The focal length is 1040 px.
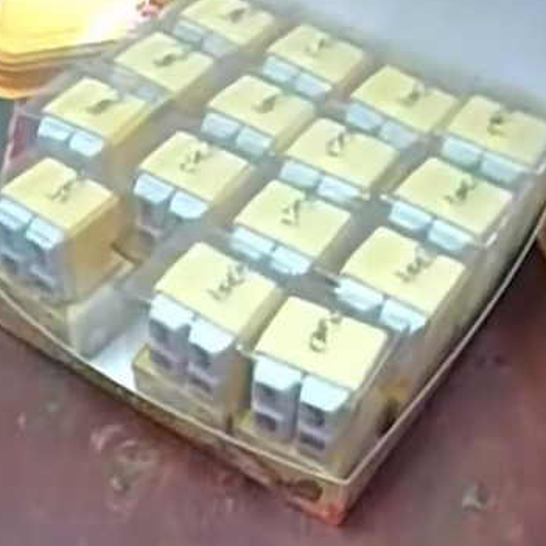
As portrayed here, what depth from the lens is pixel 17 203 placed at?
0.440 m

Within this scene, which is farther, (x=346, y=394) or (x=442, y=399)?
(x=442, y=399)

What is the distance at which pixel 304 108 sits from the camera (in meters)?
0.483

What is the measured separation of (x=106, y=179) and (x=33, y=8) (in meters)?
0.227

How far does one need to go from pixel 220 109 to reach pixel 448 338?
5.78 inches

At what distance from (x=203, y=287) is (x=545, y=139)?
166 millimetres

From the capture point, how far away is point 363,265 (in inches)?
16.74

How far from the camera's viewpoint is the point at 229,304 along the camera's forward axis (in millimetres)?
407

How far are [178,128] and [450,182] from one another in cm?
12.3

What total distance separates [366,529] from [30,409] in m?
0.163

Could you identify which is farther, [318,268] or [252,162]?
[252,162]

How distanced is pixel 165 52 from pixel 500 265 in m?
0.186

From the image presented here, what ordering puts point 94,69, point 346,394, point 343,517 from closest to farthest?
point 346,394
point 343,517
point 94,69

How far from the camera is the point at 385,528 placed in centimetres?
43.4

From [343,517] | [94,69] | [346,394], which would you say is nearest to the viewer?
[346,394]

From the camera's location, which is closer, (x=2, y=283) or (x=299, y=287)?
(x=299, y=287)

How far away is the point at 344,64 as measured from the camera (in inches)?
19.60

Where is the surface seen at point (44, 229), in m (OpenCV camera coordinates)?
(-0.097, -0.019, 0.435)

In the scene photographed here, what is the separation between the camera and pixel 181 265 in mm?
424

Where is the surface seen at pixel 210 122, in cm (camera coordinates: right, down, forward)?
(-2.8, -6.8, 47.7)

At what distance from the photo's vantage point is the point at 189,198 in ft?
1.463

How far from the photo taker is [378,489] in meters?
0.442

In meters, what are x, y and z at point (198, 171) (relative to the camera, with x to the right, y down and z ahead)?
(-0.033, -0.044, 0.457)
